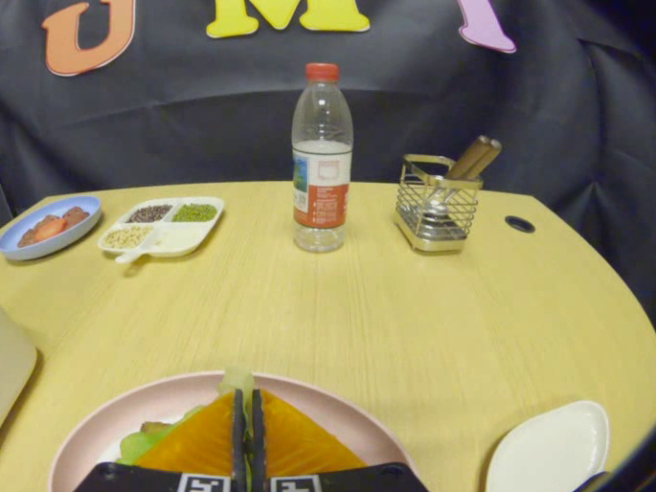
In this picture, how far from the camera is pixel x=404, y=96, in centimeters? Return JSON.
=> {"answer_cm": 60.6}
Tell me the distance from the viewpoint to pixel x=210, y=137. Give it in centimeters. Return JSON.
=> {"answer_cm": 61.6}
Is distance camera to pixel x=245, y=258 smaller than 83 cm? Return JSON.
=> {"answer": true}
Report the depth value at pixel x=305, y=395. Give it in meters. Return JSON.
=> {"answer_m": 0.166}
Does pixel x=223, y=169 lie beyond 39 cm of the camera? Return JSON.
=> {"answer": true}
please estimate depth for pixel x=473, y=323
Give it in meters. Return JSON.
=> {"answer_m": 0.262}
